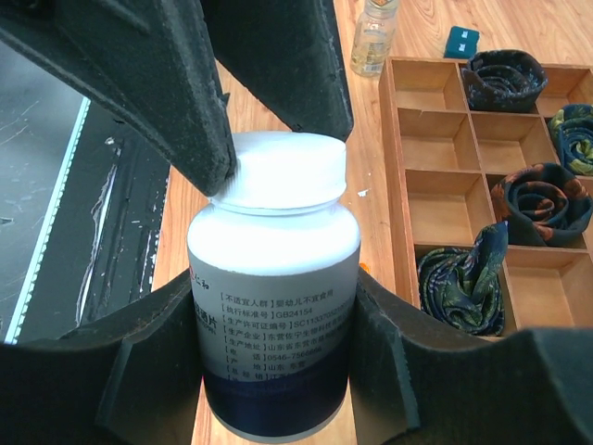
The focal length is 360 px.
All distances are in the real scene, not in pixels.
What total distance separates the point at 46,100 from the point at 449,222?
1.723ft

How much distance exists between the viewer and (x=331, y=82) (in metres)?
0.10

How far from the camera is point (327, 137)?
0.329 ft

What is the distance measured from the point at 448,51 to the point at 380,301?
20.27 inches

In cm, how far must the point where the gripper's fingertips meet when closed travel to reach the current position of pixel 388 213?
27.9

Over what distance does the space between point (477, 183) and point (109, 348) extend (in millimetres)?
393

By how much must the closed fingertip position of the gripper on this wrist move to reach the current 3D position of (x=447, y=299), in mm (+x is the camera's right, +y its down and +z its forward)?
(132, 46, 145)

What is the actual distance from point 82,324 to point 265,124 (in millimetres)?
300

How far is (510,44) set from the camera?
1.760ft

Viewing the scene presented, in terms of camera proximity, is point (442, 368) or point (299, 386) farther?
point (299, 386)

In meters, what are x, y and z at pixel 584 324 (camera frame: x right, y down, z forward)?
(0.273, 0.098, 0.335)

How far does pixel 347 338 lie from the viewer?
0.11 metres

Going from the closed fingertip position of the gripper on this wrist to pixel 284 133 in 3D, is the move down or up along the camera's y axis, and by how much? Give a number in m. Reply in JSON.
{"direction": "up", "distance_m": 0.044}

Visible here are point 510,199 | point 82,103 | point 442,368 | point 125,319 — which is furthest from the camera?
point 82,103

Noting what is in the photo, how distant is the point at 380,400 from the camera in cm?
8.0

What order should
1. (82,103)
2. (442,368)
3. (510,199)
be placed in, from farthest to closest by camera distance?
(82,103) → (510,199) → (442,368)

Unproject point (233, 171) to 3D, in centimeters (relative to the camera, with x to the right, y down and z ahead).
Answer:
(-1.4, -1.1, 8.3)

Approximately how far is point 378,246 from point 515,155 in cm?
21.7

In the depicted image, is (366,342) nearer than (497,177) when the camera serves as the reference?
Yes

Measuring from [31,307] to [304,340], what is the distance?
1.203 ft

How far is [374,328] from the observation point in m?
0.08

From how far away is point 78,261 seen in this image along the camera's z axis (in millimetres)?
370

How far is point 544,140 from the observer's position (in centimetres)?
40.0

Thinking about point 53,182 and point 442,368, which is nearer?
point 442,368

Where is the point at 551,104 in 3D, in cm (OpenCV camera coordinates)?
(34.4, -15.4, 47.5)

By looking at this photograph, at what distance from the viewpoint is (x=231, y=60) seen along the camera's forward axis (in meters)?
0.12

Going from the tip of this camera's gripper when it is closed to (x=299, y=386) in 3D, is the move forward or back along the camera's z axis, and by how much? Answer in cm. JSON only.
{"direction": "back", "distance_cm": 5.1}
